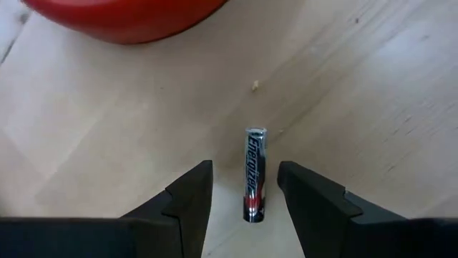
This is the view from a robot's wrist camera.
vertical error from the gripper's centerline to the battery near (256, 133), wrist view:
19 millimeters up.
